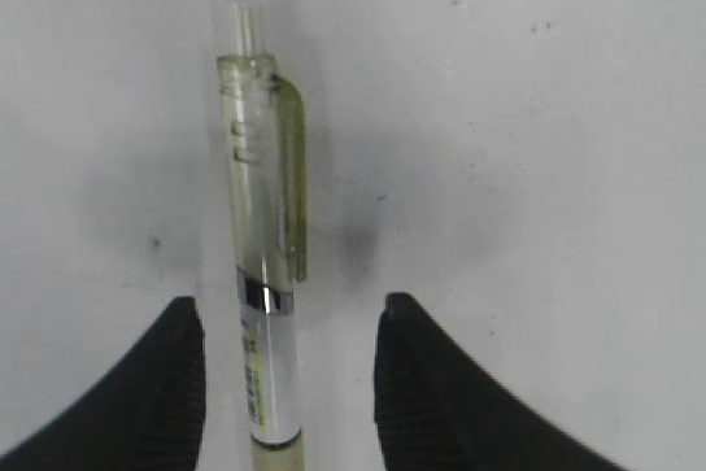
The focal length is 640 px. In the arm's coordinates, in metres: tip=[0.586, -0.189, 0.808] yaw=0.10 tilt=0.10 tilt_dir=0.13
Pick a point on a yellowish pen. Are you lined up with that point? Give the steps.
Yellowish pen: pixel (262, 283)
Going straight down, the gripper lands at: (281, 288)
Gap right in the picture ≈ -0.004 m
Gap up in the picture ≈ 0.001 m
Picture right, in the arm's axes = (cos(yaw), sin(yaw)) = (cos(0.10), sin(0.10)) = (0.995, 0.100)
Picture up, in the arm's axes = (-sin(yaw), cos(yaw)) = (-0.100, 0.995)
Move = gap right * picture right + gap up * picture up = -0.004 * (0.995, 0.100) + 0.001 * (-0.100, 0.995) = (-0.004, 0.001) m
Goal = tip + move = (0.586, -0.189) + (-0.004, 0.001) = (0.582, -0.188) m
Distance to move = sqrt((-0.004)^2 + 0.001^2) = 0.004 m
Lined up (within 0.02 m)? 0.004 < 0.02, so yes
